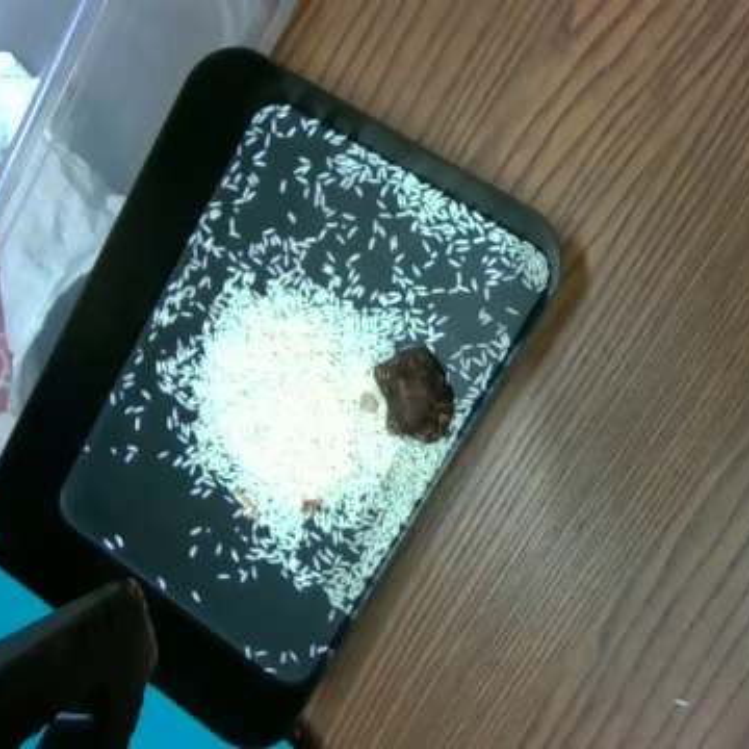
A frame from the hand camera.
**What distance along the pointing axis separates the jaws from the black tray seen at (x=82, y=496)? No need to be exact.**
224 mm

**Lateral shift needed to align the end effector with the black tray seen at (x=82, y=496)? No need to be exact.**
left by 208 mm

